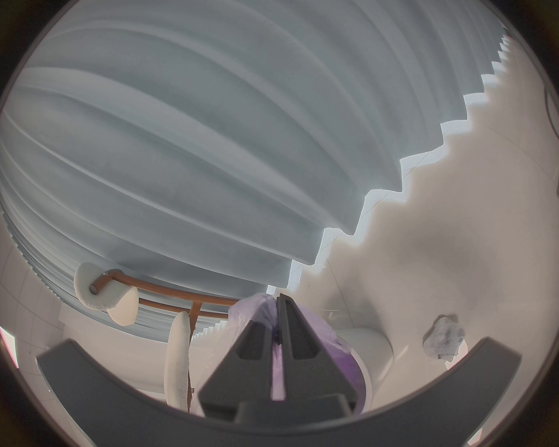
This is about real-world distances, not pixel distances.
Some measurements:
[INFO] the spot at column 318, row 271 ↔ the spot at column 239, row 189 distance: 43.0 cm.
[INFO] the spot at column 239, row 189 range from camera: 39.4 cm.
[INFO] the spot at column 294, row 246 depth (from camera): 51.1 cm.
[INFO] the spot at column 148, row 171 range from camera: 27.0 cm.
